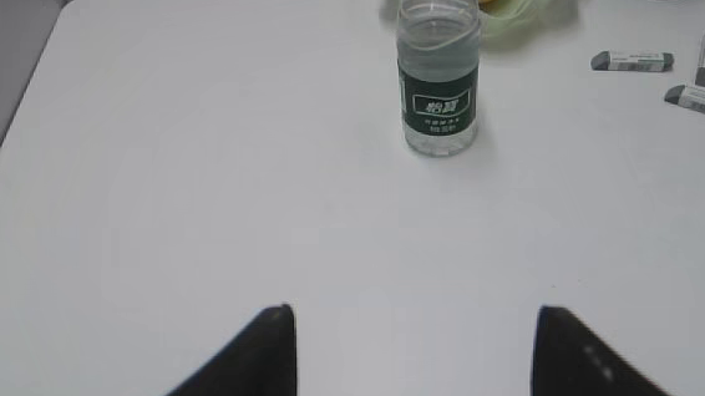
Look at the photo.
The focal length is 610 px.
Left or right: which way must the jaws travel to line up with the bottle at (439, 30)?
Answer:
Right.
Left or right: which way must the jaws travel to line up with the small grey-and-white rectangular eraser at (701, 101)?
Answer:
Right.
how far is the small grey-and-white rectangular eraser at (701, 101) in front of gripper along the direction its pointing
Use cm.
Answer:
38.1 cm.
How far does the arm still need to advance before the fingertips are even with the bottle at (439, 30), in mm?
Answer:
314 mm.
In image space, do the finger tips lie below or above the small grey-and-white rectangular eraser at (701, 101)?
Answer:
Below.
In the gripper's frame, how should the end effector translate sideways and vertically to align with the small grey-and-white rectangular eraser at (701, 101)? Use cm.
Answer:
23.4 cm right; 3.7 cm down.
